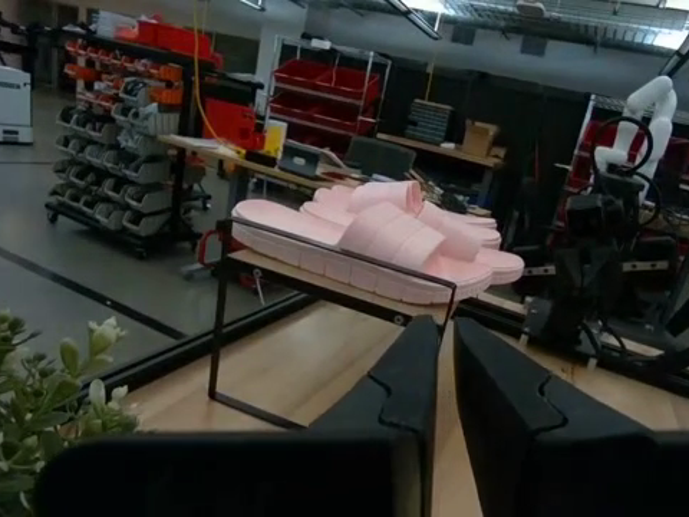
> Teleop check: in the wrist view, should I jog up or down to line up with the potted plant seen at (19, 411), and how far?
Estimate: 0.034 m down.
> Determine if the strapped slide seen at (386, 236) is positioned left of the end effector.
Yes
> What is the depth gap between the gripper fingertips and the strapped slide seen at (386, 236), along the approach direction only?
That'd be 0.280 m.
> Distance from the jaw tips to the potted plant seen at (19, 411) along the approach axis?
Approximately 0.018 m.
> Do I correct left or right to get aligned with the potted plant seen at (19, 411)?
Left, no doubt.
